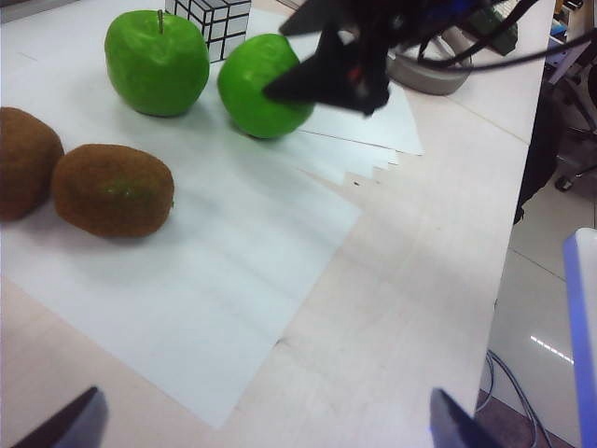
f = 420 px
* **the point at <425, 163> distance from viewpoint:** 43.9 cm
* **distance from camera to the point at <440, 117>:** 50.2 cm
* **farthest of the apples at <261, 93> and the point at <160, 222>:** the apples at <261, 93>
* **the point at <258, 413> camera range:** 24.5 cm
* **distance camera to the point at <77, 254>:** 26.9 cm
